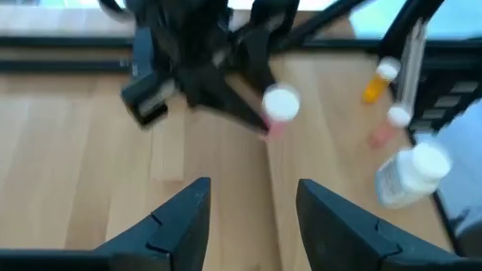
A list sorted from nearest to farthest from the camera puts the small medicine bottle @ (x=389, y=67) before the white cap @ (x=280, y=98). Is that order correct or wrong? Wrong
With x set to the small medicine bottle @ (x=389, y=67)'s center column, would img[:, :x] contain the white cap @ (x=280, y=98)'s center? Yes
To grab the small medicine bottle @ (x=389, y=67) from the side while staying clear of the white cap @ (x=280, y=98), approach from its right or left side, camera's view? Right
